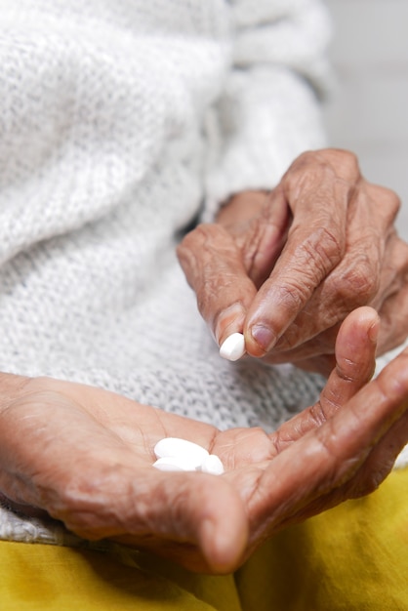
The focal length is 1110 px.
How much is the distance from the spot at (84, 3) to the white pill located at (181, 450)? 21.2 cm.
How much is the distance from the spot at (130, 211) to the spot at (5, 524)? 17.8 cm.
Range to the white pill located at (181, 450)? 35.2 cm.
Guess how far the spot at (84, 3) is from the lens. 46.7 cm.
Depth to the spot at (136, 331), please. 46.0 cm.
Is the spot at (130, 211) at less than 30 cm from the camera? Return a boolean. False
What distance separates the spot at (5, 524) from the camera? 34.3 cm.
